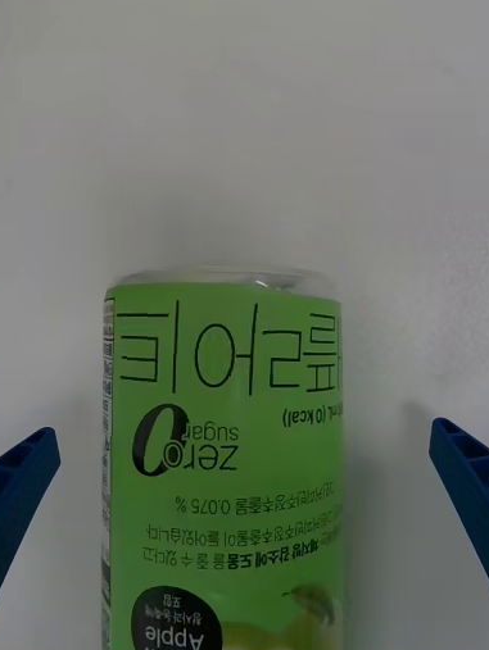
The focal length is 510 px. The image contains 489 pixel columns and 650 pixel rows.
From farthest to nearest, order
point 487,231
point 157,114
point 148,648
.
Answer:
point 157,114, point 487,231, point 148,648

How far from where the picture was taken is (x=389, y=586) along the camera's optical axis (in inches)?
6.17

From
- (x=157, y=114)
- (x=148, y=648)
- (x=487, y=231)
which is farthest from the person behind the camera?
(x=157, y=114)

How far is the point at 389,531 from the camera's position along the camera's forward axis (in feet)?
0.51

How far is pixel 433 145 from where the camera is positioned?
0.15 meters

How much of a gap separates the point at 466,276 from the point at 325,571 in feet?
0.30

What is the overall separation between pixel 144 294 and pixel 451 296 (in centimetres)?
9.2

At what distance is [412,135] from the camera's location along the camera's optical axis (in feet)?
0.50

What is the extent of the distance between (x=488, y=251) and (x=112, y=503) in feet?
0.41

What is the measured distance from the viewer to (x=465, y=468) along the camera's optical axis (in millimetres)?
115

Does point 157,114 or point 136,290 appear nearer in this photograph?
point 136,290

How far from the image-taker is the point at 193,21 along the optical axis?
0.17 meters

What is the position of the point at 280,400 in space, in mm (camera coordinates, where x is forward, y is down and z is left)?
(112, 16, -8)

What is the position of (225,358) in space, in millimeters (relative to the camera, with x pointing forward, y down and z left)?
(109, 7, 4)

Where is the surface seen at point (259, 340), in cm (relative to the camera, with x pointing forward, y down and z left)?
(11.0, 0.3, -0.3)

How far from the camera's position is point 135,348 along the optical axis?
114 millimetres

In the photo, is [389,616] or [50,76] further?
[50,76]

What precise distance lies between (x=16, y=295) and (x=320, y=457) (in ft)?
0.45

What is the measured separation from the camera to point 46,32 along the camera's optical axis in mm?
192

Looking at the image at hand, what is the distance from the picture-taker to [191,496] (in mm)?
110

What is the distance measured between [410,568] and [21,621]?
0.14m

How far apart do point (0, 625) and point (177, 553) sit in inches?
5.27

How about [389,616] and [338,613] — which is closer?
[338,613]
